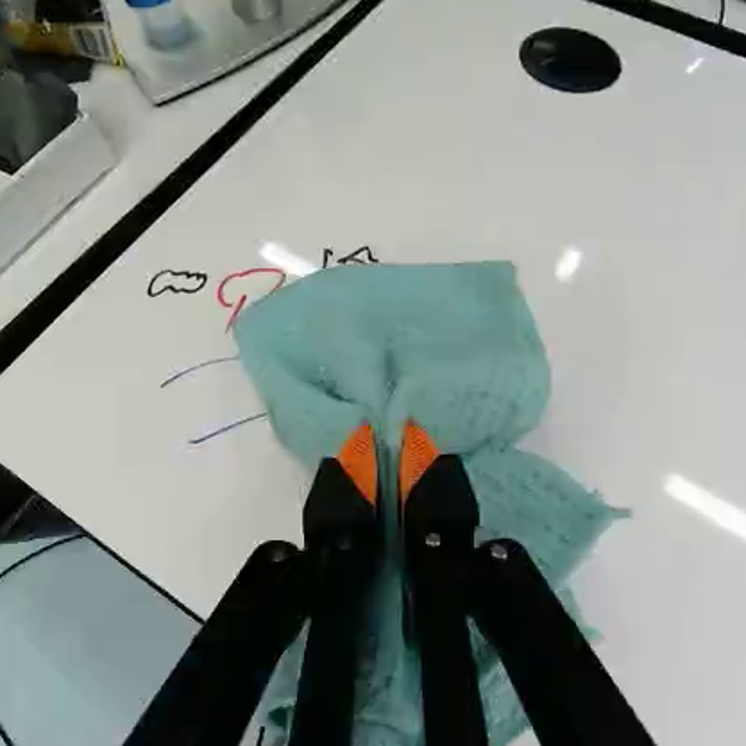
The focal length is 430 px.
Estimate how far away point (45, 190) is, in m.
0.35
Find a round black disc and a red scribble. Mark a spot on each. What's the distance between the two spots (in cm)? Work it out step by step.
Round black disc: at (569, 59), depth ≈ 37.5 cm
Red scribble: at (247, 272), depth ≈ 29.0 cm
Offset across the image ≈ 33.1 cm
Depth offset = 37.5 - 29.0 = 8.5 cm
Distance = √(offset across the image² + depth offset²) = √(33.1² + 8.5²) = 34.2 cm
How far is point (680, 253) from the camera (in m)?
0.30
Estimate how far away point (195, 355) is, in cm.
26.6
